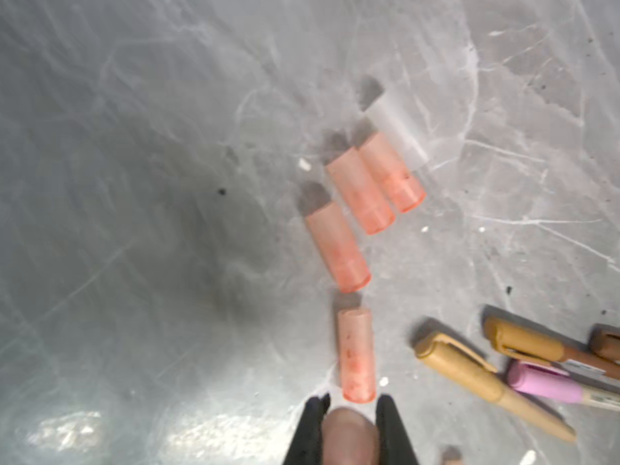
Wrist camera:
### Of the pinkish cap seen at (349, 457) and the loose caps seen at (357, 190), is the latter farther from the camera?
Yes.

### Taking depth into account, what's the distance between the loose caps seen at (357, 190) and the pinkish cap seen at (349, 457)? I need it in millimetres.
97 millimetres.

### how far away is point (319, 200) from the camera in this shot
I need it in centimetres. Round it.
15 centimetres.

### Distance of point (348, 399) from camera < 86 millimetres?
No.

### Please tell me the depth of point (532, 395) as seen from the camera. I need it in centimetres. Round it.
20 centimetres.

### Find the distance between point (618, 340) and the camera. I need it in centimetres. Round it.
21 centimetres.

